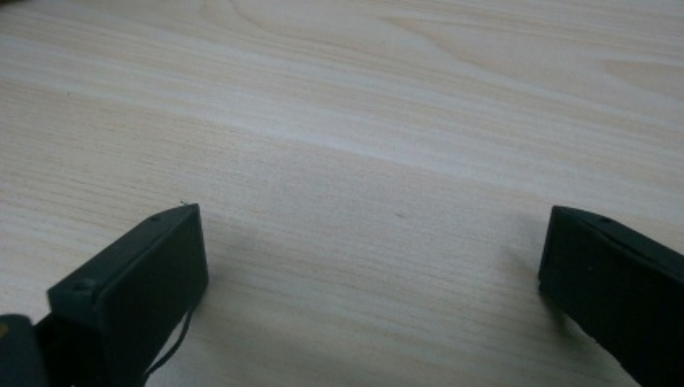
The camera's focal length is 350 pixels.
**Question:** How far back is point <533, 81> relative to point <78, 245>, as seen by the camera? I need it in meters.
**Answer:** 0.031

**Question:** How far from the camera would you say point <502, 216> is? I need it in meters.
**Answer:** 0.109

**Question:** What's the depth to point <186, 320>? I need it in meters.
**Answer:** 0.093

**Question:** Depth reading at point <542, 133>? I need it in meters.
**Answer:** 0.123

